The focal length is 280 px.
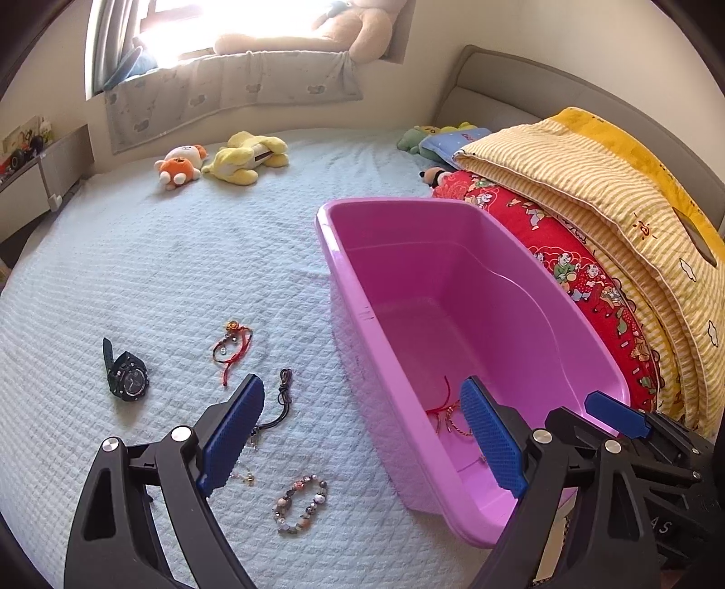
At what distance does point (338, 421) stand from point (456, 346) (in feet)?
0.737

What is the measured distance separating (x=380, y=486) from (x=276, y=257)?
1.377 feet

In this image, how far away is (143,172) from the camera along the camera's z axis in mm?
699

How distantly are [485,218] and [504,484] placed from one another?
368 mm

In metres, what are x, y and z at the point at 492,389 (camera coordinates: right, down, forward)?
(0.198, 0.133, 0.379)

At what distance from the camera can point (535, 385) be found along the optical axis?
311 mm

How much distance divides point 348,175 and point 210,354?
67.1 cm

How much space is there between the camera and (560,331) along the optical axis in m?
0.274

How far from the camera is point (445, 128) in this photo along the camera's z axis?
3.247 ft

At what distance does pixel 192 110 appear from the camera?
777mm

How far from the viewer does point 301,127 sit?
42.57 inches

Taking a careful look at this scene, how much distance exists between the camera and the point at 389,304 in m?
0.455

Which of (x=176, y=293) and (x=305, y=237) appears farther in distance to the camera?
(x=305, y=237)

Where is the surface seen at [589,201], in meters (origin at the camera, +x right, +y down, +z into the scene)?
(0.312, -0.140, 0.269)

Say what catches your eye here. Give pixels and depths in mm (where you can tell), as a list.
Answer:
- black watch (125, 378)
- large plush (317, 35)
- pink plastic tub (548, 312): 291 mm
- beaded bracelet (299, 503)
- red string bracelet (233, 349)
- black cord necklace (282, 400)

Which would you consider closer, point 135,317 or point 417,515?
point 417,515

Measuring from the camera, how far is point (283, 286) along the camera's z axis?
1.485ft

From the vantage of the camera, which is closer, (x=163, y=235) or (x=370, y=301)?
(x=370, y=301)
